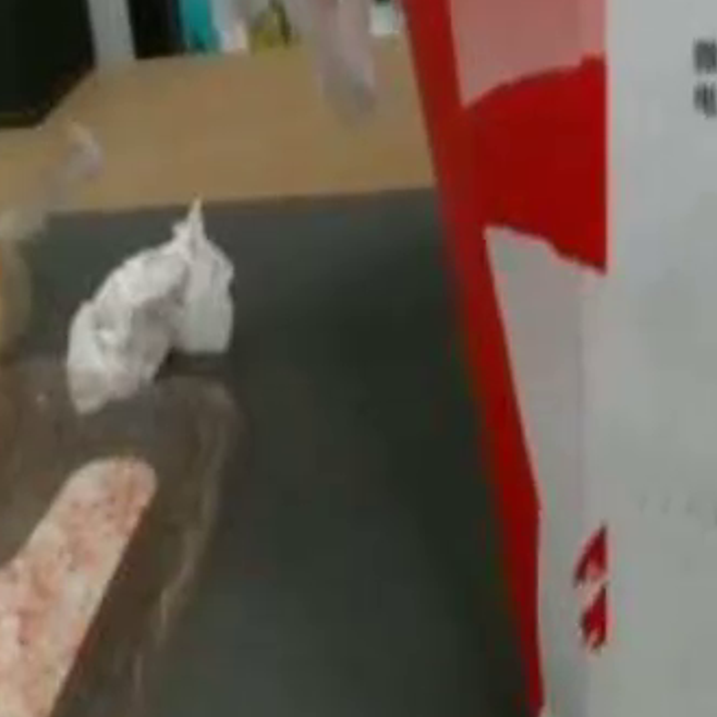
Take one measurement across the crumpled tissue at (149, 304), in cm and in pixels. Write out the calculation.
Real size ~ 8.5 cm
Endpoints: (68, 341), (231, 268)
Size in the image = sqrt((231 - 68)**2 + (341 - 268)**2) = 179 px
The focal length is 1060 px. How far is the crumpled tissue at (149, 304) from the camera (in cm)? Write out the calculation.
Depth = focal length * real size / size in the image = 1060 * 8.5 / 179 = 50.3 cm
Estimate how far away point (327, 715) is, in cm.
32.5
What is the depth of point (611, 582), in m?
0.223
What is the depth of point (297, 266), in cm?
55.1
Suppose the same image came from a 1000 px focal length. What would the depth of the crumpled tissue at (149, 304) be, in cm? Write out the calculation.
Depth = focal length * real size / size in the image = 1000 * 8.5 / 179 = 47.5 cm
